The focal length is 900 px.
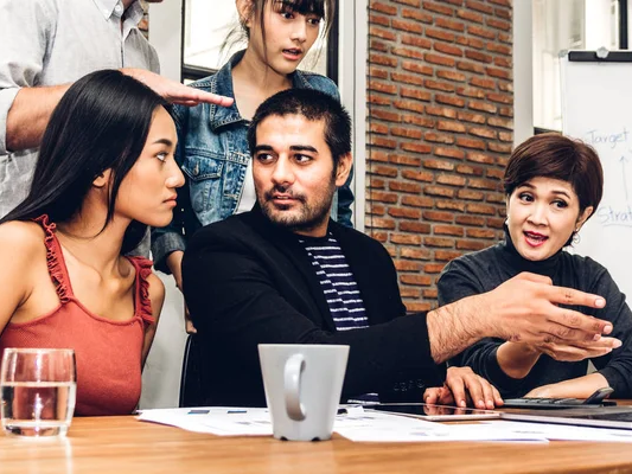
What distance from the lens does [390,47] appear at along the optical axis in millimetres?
4883

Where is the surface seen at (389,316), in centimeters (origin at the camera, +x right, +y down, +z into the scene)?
(16, 17, 196)

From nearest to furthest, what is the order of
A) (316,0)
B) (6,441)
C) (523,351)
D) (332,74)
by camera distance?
(6,441)
(523,351)
(316,0)
(332,74)

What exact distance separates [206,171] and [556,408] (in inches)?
47.2

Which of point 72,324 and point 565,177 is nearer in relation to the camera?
point 72,324

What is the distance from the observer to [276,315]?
150 centimetres

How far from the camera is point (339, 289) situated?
6.23 feet

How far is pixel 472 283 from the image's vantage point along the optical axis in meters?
2.35

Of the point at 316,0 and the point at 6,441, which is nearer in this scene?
the point at 6,441

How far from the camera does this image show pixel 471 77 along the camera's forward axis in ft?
17.0

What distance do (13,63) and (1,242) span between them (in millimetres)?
486

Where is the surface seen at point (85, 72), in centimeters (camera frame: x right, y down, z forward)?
(-51, -36, 197)

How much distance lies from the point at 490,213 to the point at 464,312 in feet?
13.3

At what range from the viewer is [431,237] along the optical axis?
4.97 m

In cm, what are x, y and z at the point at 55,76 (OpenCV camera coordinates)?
(-57, -35, 194)

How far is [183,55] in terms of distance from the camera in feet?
13.8

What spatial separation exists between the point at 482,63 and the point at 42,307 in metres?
4.14

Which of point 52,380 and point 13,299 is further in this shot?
point 13,299

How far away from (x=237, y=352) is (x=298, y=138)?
0.59 metres

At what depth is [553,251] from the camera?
244cm

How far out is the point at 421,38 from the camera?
16.4ft

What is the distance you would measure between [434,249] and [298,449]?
4.21 meters

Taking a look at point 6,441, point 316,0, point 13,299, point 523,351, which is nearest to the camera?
point 6,441
